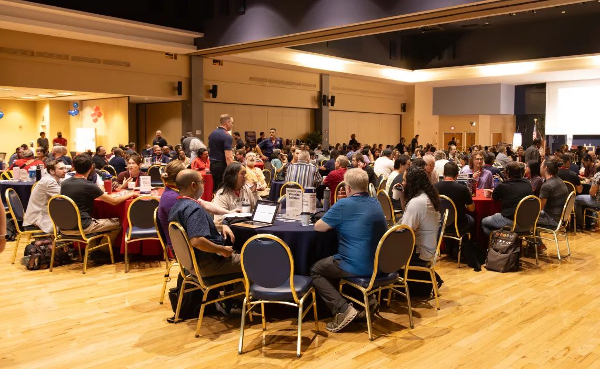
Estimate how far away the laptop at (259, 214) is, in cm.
432.8
